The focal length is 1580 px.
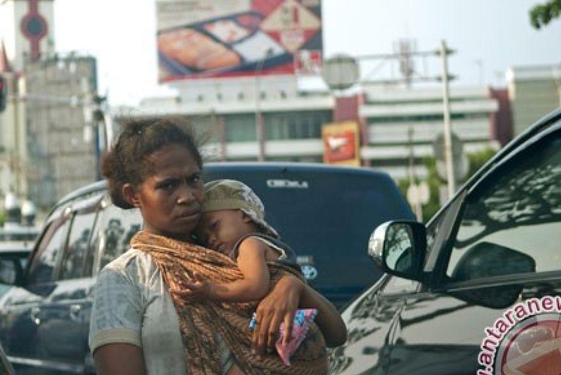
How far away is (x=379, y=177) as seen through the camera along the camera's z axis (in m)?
8.67

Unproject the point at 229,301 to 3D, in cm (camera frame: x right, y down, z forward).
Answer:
(-11, 25, 341)

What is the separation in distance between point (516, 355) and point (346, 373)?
1.19 meters

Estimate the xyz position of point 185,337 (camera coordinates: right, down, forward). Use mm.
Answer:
(-207, 327, 3444)

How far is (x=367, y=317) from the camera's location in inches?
192

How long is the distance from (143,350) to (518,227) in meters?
1.30

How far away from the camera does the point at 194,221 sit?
3563 mm

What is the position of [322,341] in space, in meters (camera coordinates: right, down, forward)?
(0.09, 0.34, 3.48)

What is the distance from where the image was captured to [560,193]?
13.7 ft

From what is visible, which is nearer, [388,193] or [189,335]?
[189,335]

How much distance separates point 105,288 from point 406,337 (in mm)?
1230

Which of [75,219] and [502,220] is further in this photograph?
[75,219]

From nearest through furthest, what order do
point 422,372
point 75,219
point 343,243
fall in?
point 422,372 → point 343,243 → point 75,219

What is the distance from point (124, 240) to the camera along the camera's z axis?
8474 mm

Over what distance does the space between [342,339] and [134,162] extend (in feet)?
2.07

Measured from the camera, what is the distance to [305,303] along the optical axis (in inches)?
138

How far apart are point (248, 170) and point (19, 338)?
9.40 feet

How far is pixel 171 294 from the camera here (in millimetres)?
3478

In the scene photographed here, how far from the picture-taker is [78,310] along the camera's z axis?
897 cm

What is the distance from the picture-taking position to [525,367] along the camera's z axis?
12.2 feet

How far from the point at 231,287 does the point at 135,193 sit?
0.41 metres

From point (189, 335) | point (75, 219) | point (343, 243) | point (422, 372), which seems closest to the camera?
point (189, 335)

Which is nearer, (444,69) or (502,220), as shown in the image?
(502,220)
